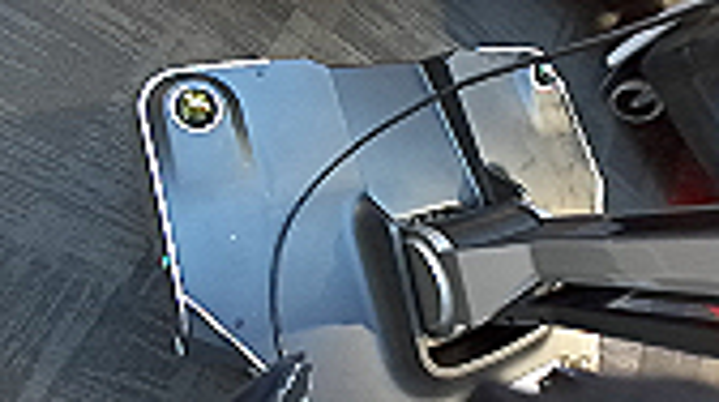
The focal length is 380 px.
For the spot at (661,151) and the spot at (383,53), whose distance to the camera is larger? Probably the spot at (661,151).
Distance of the spot at (579,23) from the lens? Measure in inches. Round it. Estimated at 46 in.
what depth is the spot at (156,348) at
Measure in inches. Round it. I'd estimate 25 in.
